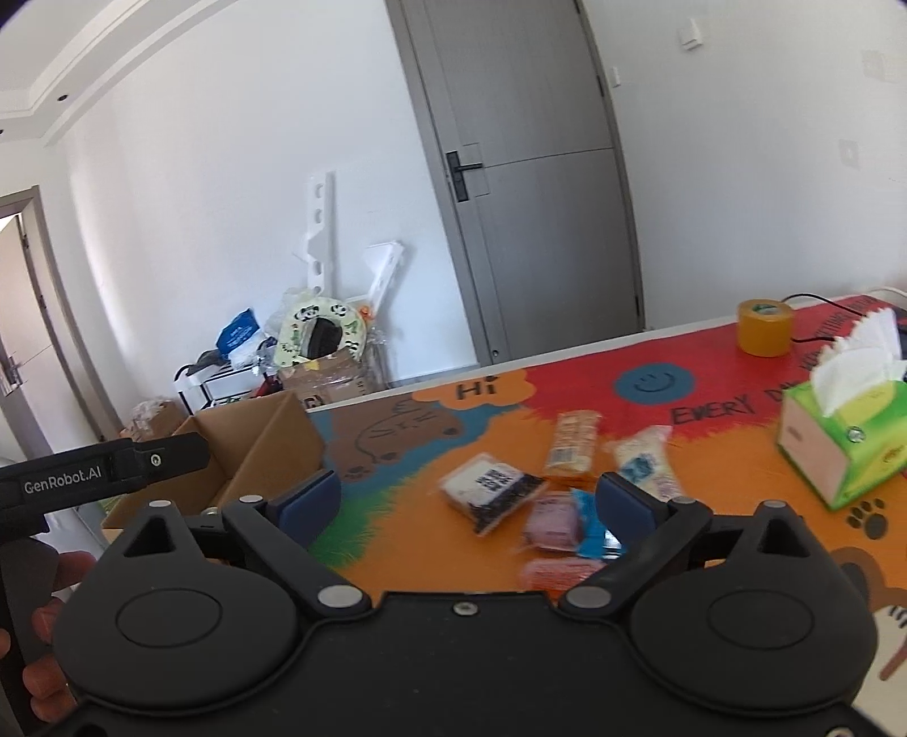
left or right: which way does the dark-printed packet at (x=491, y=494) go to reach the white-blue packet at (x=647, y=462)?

Right

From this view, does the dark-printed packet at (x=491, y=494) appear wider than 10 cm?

No

